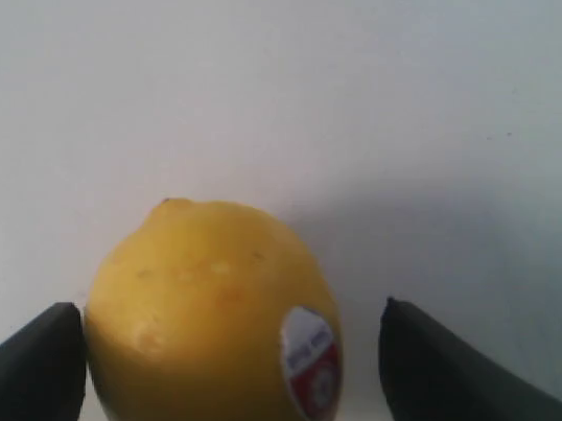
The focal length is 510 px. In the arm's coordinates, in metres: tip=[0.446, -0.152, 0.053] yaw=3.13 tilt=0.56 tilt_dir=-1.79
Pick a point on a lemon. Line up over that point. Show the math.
Lemon: at (207, 338)
Where the gripper would land: (234, 338)
Offset right in the image ~ -0.009 m
Offset up in the image ~ 0.002 m
Image right, in the arm's axes = (cos(yaw), sin(yaw)) = (cos(3.13), sin(3.13)) = (-1.000, 0.012)
Image up, in the arm's axes = (-sin(yaw), cos(yaw)) = (-0.012, -1.000)
Move = offset right * image right + offset up * image up = -0.009 * (-1.000, 0.012) + 0.002 * (-0.012, -1.000) = (0.009, -0.002) m
Target = tip + move = (0.446, -0.152) + (0.009, -0.002) = (0.455, -0.154) m
Length of the move = sqrt(0.009**2 + (-0.002)**2) = 0.009 m
Lined up before moving (within 0.02 m)? 0.009 < 0.02, so yes
